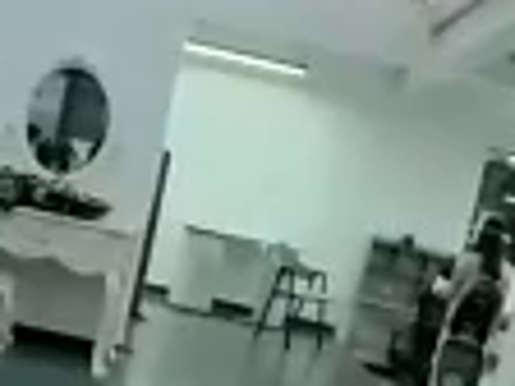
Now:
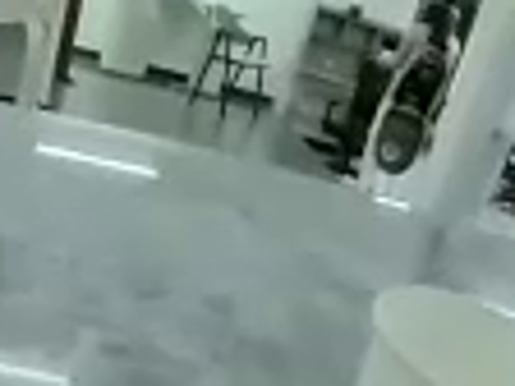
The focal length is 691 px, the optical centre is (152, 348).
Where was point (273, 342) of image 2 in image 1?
out of view
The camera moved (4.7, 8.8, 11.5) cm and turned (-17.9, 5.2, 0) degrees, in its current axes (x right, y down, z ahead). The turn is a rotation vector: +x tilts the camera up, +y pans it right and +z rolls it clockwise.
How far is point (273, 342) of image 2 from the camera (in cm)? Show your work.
Match in image 1: out of view, so can't triangulate
Depth ≈ 30.4 cm
